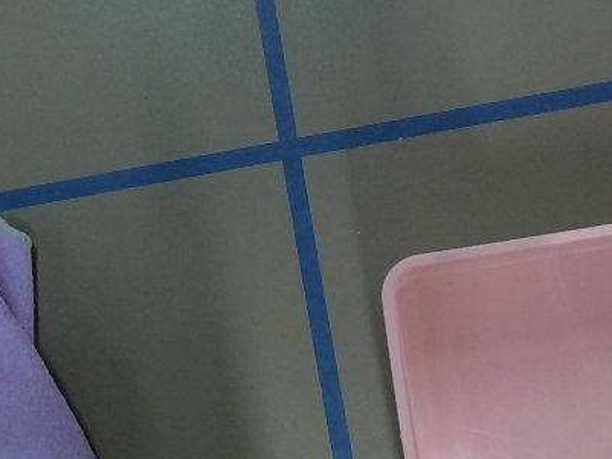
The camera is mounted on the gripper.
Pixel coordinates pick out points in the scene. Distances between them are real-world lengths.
How distant is point (200, 401) from point (342, 224)?
117mm.

What is the direct line distance between point (156, 311) and point (74, 113)?
113mm.

Q: distance between point (249, 447) and point (429, 156)?
176mm.

Work out how far point (249, 447) is from the camera's viewpoint.
361mm.

How far from the camera would you say point (374, 87) is?
367mm.

